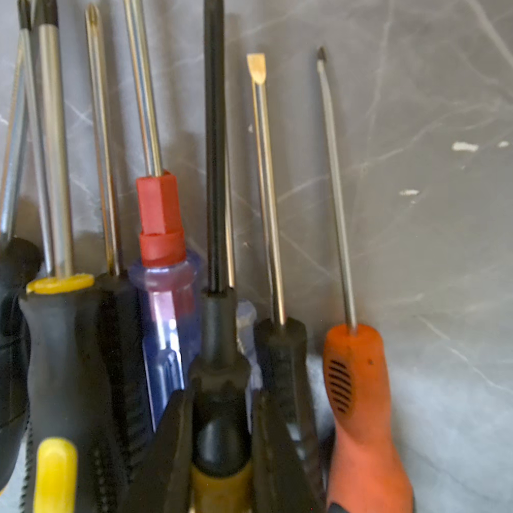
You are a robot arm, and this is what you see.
sideways move to the flat-blade screwdriver @ x=165, y=271 (inches): left 0.5
the flat-blade screwdriver @ x=165, y=271 above/below tool axis (wrist cam) (inches): up 1.3
measured depth of the flat-blade screwdriver @ x=165, y=271 (inches): 3.7
